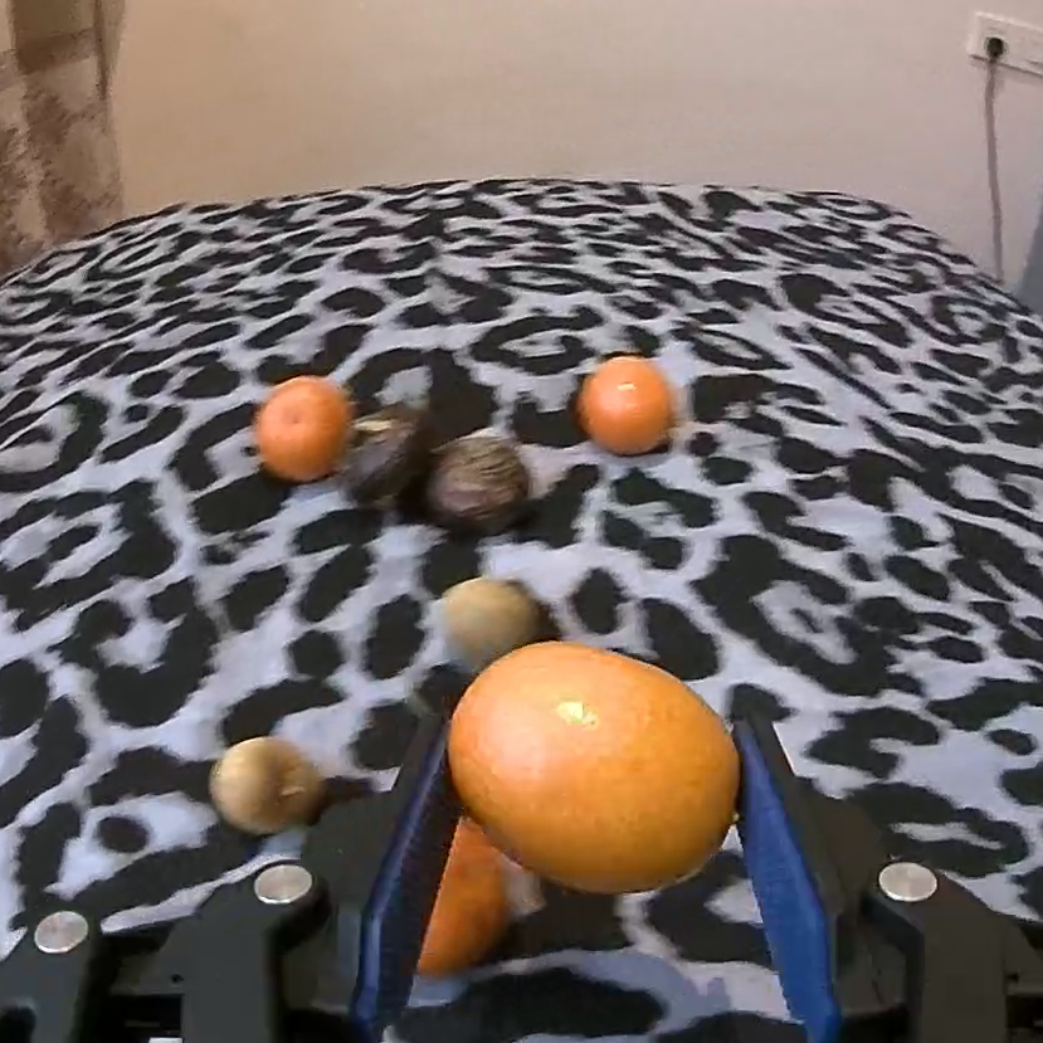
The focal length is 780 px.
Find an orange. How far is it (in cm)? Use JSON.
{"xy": [591, 765], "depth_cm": 9.7}
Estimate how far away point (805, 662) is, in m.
0.243
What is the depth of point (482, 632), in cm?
22.5
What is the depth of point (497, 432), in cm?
31.9
